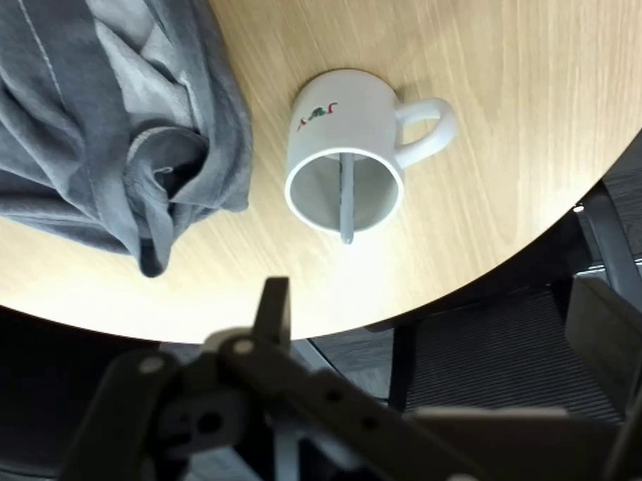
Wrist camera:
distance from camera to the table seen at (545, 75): 16 in
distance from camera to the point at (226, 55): 16 in
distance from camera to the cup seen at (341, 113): 15 in
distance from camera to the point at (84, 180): 18 in
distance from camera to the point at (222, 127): 17 in
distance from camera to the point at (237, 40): 16 in
